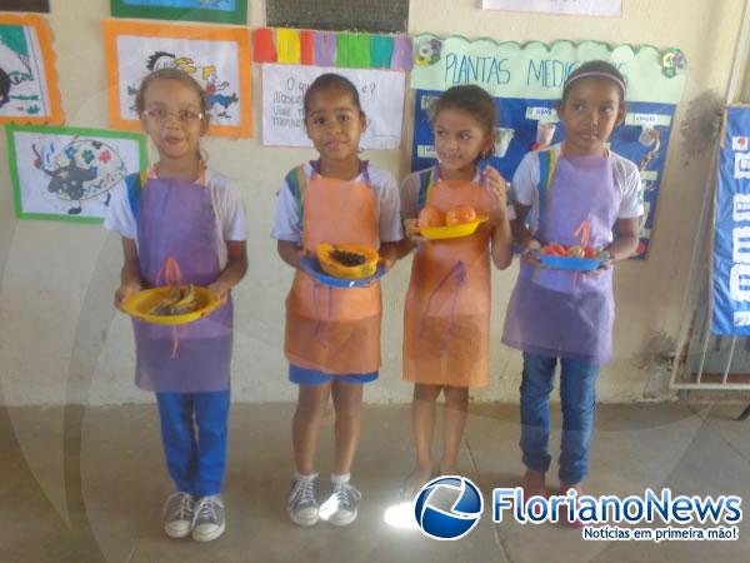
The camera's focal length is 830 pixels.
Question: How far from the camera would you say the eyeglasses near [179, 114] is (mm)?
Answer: about 1903 millimetres

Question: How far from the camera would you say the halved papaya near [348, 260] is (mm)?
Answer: about 1992 millimetres

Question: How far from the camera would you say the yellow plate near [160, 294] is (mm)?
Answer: about 2007 millimetres

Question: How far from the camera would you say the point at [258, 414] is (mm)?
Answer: about 2600 millimetres

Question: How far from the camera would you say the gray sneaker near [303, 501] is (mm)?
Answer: about 2340 millimetres

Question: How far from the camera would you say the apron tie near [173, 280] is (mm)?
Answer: about 2017 millimetres

